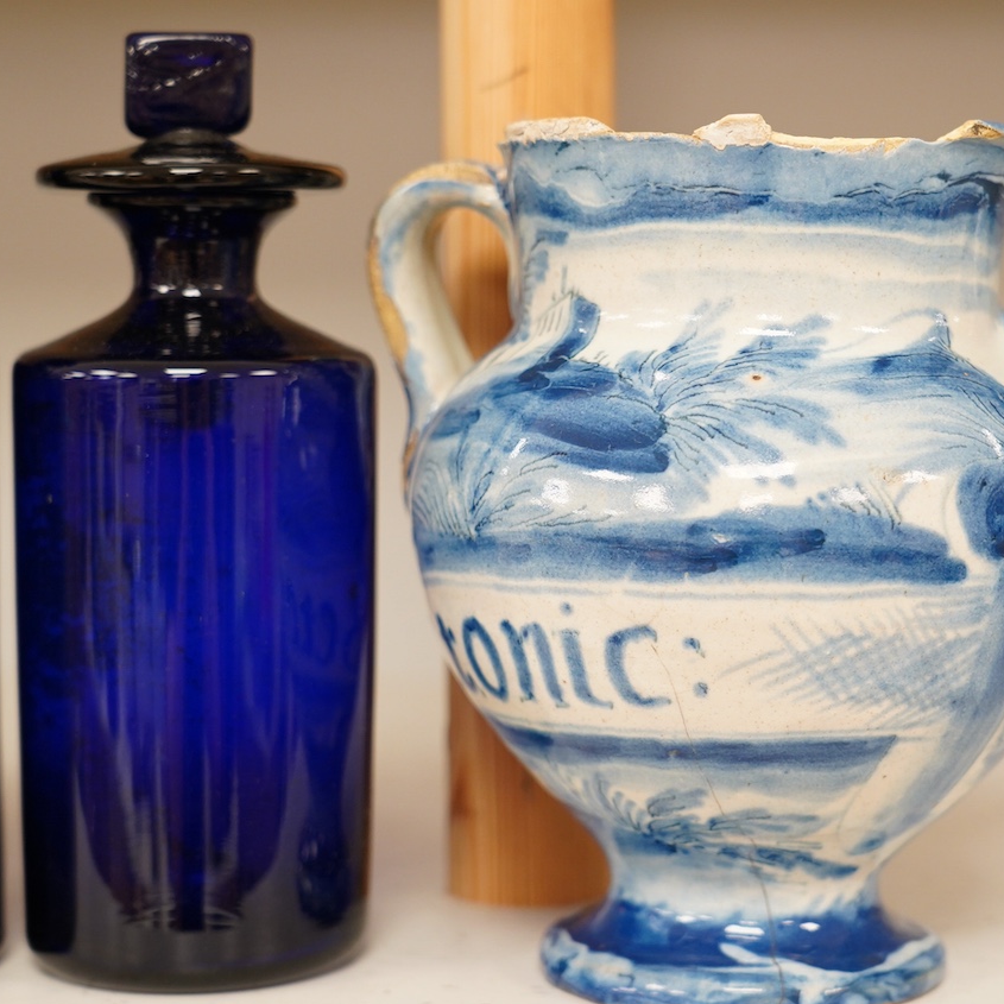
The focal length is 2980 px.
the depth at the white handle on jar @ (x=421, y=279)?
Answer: roughly 25.9 inches
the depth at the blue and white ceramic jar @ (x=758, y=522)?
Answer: roughly 22.5 inches
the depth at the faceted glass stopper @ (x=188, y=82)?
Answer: roughly 24.1 inches
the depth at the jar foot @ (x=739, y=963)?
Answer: roughly 24.1 inches
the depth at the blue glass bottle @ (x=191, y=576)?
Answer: roughly 23.8 inches
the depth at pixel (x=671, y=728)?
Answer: roughly 23.1 inches
